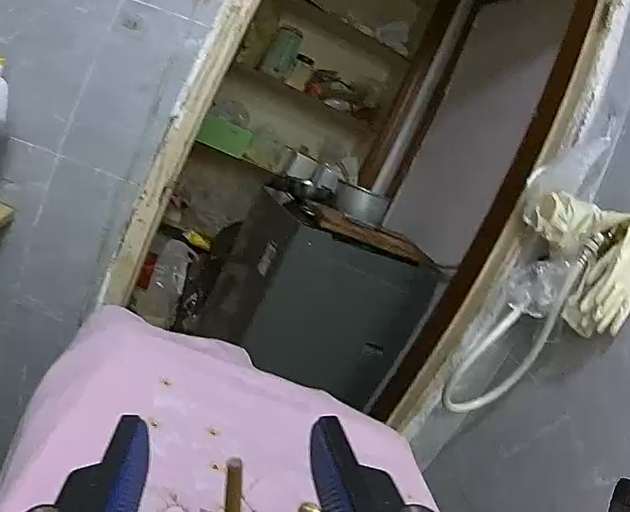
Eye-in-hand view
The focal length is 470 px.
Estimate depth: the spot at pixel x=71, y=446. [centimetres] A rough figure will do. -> about 33 centimetres
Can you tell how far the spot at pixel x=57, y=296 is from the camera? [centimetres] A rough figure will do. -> about 78 centimetres
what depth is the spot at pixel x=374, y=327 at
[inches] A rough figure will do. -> about 54 inches
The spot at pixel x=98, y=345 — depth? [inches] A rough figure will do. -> about 19 inches
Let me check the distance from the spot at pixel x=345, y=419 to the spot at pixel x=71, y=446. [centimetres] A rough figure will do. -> about 38 centimetres
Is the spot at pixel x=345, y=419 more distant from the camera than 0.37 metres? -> yes
